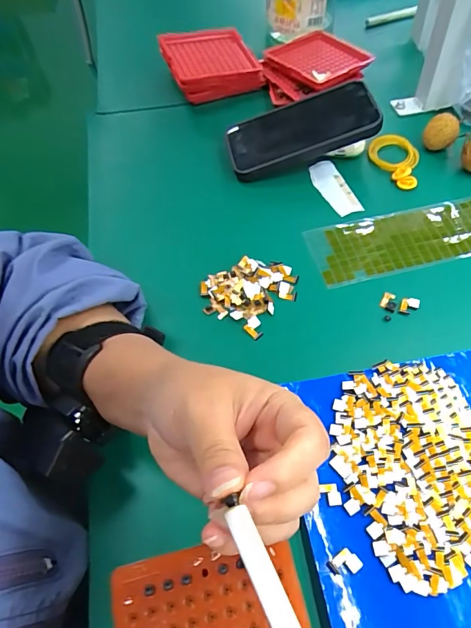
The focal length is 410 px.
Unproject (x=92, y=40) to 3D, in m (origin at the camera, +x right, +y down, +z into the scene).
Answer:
(-0.508, -0.981, 1.716)

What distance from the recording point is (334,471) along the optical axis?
27.8 centimetres

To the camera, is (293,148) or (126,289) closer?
(126,289)

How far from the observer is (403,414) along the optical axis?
29.6cm

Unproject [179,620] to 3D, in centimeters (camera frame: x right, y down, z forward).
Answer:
(-2.5, 13.7, 17.1)

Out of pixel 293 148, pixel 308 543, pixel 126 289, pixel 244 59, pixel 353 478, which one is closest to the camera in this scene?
pixel 308 543

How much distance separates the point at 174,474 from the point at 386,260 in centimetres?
27.9

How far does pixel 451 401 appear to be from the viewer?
0.30m

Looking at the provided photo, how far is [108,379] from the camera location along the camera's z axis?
24.4 centimetres

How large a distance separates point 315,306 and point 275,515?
0.781 feet

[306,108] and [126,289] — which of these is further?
[306,108]

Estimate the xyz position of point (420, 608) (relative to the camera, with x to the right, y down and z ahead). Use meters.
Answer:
(0.113, 0.180, 0.222)

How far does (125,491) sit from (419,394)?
0.23m

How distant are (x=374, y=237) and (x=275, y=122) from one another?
0.548 ft

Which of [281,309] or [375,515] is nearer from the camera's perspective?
[375,515]

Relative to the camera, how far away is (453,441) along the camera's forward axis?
0.915 ft

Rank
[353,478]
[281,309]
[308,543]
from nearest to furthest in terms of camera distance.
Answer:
[308,543], [353,478], [281,309]

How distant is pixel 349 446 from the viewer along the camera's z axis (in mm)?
285

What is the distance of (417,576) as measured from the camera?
231 millimetres

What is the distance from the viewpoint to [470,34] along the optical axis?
46.4cm

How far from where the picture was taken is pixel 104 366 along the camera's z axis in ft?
0.81

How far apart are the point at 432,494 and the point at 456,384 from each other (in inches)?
3.62

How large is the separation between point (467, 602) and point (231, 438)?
200mm
